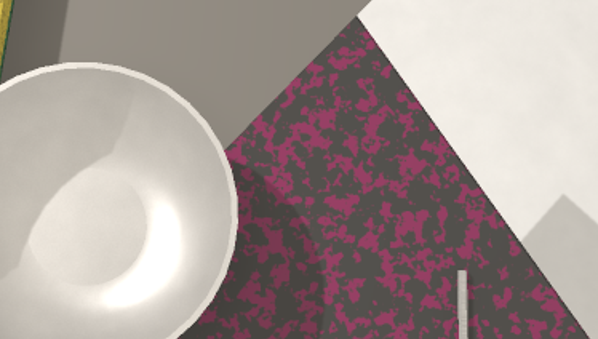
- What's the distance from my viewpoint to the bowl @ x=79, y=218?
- Around 50.7cm
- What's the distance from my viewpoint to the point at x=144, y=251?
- Around 50.7cm
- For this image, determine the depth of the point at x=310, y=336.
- Around 51.3cm
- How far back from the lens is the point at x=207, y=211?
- Around 49.6cm
